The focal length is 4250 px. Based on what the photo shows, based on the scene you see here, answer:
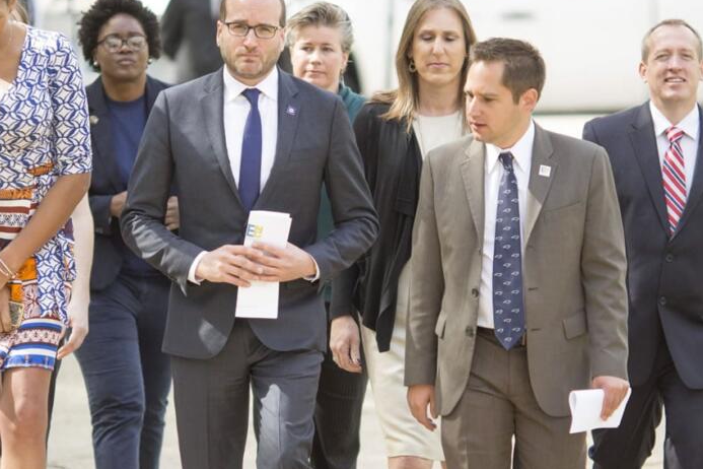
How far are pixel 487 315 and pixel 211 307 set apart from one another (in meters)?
0.88

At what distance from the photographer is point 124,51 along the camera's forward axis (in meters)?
15.4

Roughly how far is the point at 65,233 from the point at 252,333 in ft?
2.21

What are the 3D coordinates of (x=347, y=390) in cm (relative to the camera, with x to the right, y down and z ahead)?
(-1, 53, 1441)

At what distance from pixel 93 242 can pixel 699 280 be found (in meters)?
2.02

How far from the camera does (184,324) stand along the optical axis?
12781mm

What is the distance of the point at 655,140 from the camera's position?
14.1 meters

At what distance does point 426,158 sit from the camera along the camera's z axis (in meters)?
12.6

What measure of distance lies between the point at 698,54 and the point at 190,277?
96.8 inches

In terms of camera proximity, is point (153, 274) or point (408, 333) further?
point (153, 274)

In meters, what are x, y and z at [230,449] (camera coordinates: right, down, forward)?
(-0.36, 0.65, 12.84)

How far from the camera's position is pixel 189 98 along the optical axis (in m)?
12.9

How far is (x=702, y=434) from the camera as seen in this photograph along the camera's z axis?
45.9ft

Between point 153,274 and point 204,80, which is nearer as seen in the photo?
point 204,80

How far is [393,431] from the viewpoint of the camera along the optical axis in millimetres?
13551

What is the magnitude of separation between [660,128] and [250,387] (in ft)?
6.10

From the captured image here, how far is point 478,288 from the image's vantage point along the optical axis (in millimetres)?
12318

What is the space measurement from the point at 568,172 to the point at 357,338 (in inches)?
54.5

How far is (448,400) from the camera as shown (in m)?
12.4

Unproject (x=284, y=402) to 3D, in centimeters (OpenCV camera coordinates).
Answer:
(-20, 50, 1265)

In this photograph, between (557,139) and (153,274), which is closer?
(557,139)
